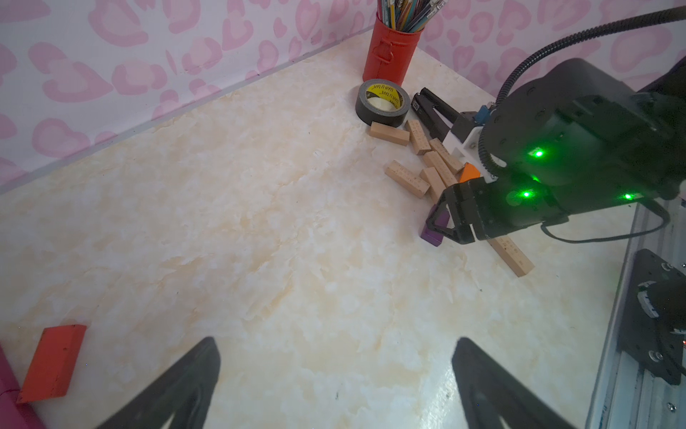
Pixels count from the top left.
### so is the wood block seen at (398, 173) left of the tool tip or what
no

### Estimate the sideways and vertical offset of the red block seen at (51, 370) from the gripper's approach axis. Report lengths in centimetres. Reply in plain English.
The sideways and vertical offset from the gripper's axis to the red block seen at (51, 370) is 27.6 cm to the left and 14.4 cm down.

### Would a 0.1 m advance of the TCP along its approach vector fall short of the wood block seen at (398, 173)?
yes

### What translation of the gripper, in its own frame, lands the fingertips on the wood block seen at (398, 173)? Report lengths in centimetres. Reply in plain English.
Using the gripper's own axes, the move from the fingertips to the wood block seen at (398, 173) is 10.7 cm to the right, 4.1 cm down and 33.1 cm forward.

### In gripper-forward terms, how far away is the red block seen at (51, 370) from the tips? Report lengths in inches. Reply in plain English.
The forward offset of the red block seen at (51, 370) from the gripper's fingertips along the gripper's axis is 3.2 in.

